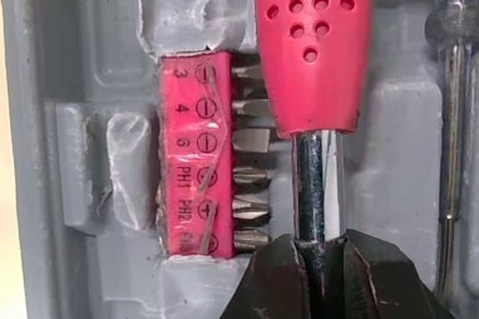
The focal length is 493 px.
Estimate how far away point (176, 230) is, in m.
0.11
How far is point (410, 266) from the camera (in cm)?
8.2
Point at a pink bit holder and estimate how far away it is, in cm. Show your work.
Pixel: (197, 158)
Edges: (195, 53), (198, 256)
Span in the image = √((198 - 195)² + (256 - 53)²) = 203 px
Real span ≈ 4.3 cm
Distance from the camera = focal length · real span / span in the image = 493 · 4.3 / 203 = 10.4 cm
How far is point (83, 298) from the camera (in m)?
0.12
